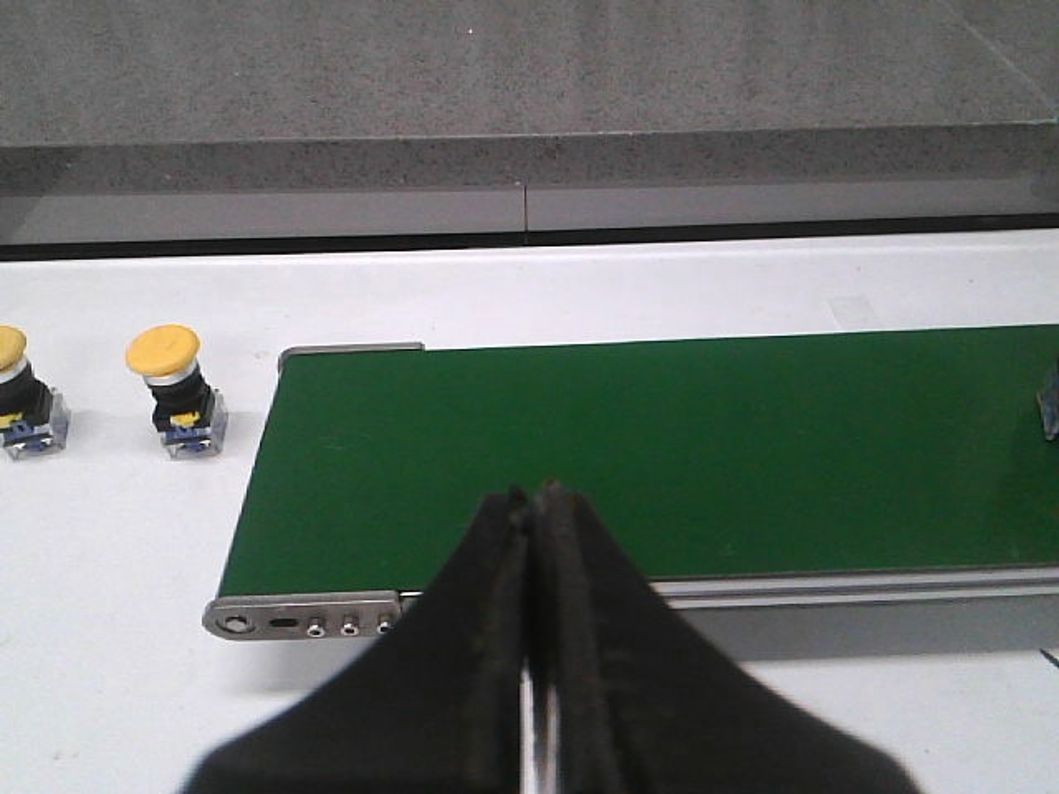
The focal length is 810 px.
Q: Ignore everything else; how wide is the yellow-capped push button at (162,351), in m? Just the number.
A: 0.038
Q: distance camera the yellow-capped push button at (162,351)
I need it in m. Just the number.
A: 0.443
